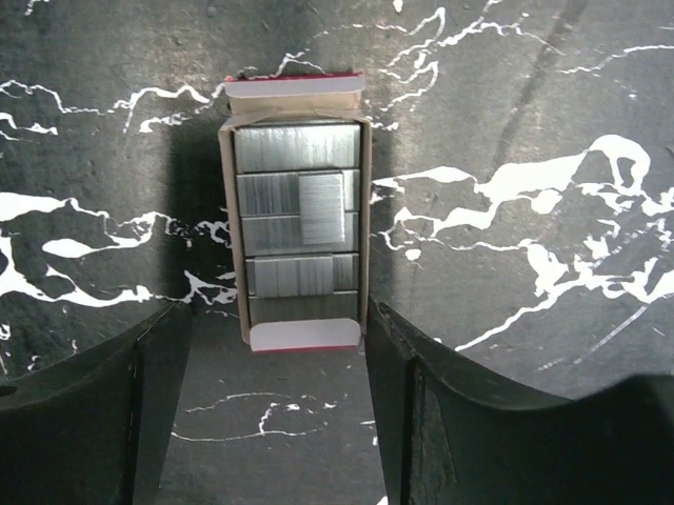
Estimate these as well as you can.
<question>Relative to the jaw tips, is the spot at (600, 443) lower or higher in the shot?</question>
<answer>lower</answer>
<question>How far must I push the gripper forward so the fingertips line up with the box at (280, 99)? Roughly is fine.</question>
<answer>1 inch</answer>
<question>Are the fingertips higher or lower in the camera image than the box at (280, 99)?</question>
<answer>lower</answer>
